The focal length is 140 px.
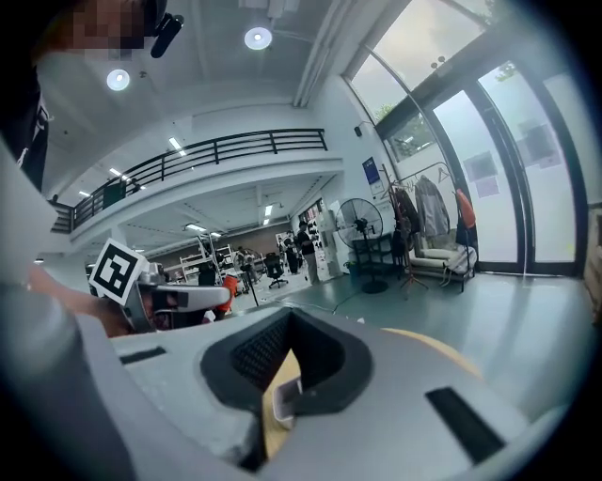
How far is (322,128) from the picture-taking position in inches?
125.68

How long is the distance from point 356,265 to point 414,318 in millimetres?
1674

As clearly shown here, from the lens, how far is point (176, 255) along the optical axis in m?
4.558

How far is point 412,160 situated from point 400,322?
7.896 ft

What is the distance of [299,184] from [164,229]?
177.26 inches

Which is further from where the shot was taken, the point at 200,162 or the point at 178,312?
the point at 200,162

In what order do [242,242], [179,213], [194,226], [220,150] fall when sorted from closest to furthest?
[220,150]
[179,213]
[194,226]
[242,242]

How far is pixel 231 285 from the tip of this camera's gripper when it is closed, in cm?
13.1

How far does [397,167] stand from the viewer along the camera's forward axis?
2.061 m

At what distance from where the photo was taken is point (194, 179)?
217.0 centimetres

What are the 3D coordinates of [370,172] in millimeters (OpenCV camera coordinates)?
(1433, -1279, 2331)

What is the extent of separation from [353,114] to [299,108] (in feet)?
6.172

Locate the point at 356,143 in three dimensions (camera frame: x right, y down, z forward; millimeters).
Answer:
(1251, -1958, 2398)

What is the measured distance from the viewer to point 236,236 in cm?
491.4

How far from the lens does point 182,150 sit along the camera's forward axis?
2275mm

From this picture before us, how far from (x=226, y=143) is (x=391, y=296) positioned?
4.118 m

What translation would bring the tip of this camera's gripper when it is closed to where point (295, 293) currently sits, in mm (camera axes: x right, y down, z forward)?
(48, 1071, 2774)

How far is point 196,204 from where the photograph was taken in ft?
10.365

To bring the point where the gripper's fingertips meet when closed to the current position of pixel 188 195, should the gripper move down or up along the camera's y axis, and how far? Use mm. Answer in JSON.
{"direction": "up", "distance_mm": 870}

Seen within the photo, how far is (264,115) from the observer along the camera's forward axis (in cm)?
286.7

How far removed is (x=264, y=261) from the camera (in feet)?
13.809

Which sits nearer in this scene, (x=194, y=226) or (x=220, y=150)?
(x=220, y=150)

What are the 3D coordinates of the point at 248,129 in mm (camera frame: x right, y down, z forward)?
(-1049, -2601, 2735)

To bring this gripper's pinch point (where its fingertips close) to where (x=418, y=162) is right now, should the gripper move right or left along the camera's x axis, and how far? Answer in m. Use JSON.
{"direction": "right", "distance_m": 1.993}

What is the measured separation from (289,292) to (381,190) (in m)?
2.891

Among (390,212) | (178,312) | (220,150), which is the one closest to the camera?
(178,312)
